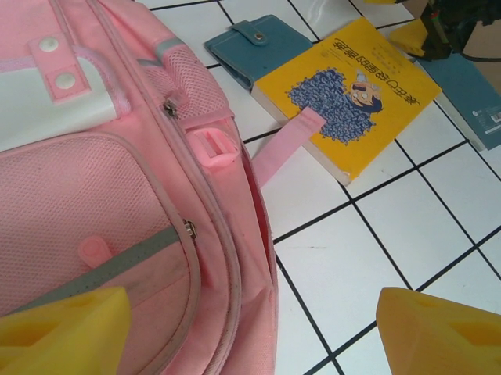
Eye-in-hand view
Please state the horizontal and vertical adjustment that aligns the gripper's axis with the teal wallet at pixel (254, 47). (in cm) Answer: 0.3 cm to the right, then 6.2 cm up
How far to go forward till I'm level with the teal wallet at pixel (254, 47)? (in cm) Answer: Approximately 30.8 cm
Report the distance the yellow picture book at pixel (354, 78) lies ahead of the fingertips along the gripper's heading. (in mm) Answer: Approximately 311 mm
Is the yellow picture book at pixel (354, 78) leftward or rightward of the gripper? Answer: Right
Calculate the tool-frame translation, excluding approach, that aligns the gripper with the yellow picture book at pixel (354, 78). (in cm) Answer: 11.9 cm to the right, then 2.9 cm up
